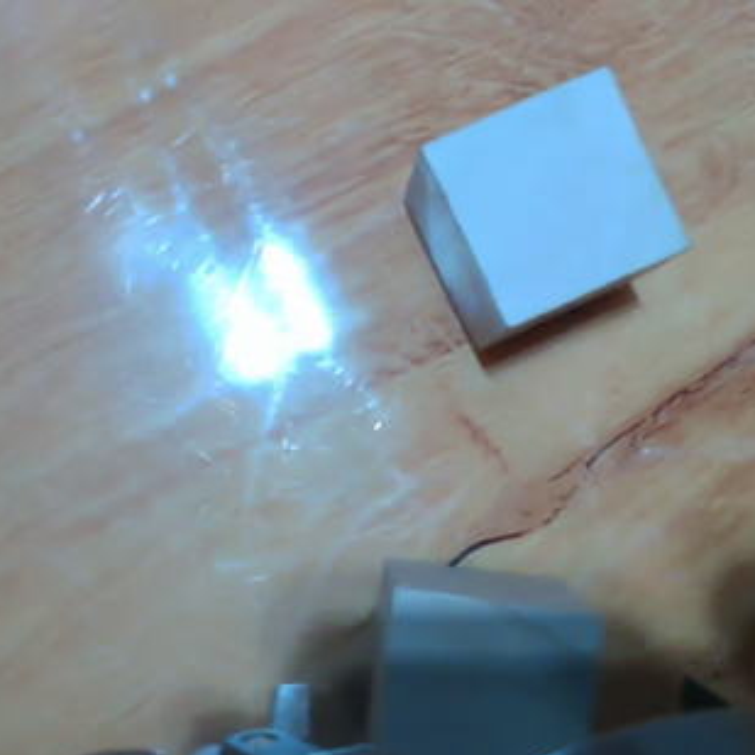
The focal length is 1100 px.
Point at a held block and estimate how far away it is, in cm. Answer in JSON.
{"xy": [482, 665], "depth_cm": 26.0}
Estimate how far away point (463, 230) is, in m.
0.263
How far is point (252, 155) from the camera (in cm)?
31.4
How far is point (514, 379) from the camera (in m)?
0.313
